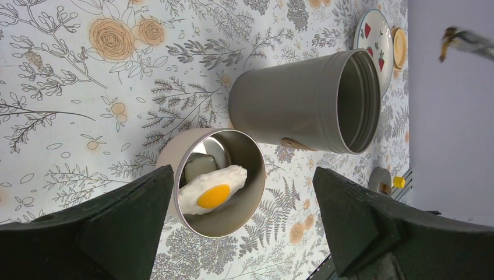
Prompt: From the camera's perspective, should a hand pushing the egg @ (208, 192) sideways toward the gripper start on its right or left side?
Response: Left

Prompt: If someone crossed the egg @ (208, 192) over to the gripper's opposite side, would it move right or left as seen by the camera?
Response: Right

